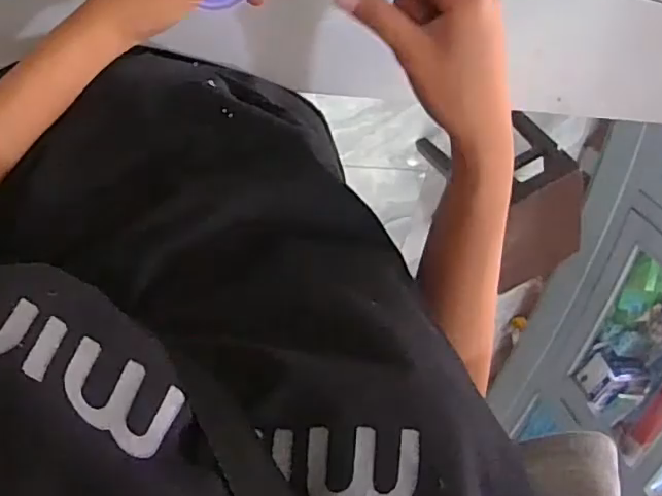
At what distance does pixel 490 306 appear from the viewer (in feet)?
1.247

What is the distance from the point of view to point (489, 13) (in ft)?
1.019

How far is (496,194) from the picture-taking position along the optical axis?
344 mm

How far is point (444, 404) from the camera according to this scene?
0.240 m

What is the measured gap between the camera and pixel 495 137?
1.074ft

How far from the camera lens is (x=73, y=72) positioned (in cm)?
29.9

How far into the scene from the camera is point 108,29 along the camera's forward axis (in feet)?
0.973

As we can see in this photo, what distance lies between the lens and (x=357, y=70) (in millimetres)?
510
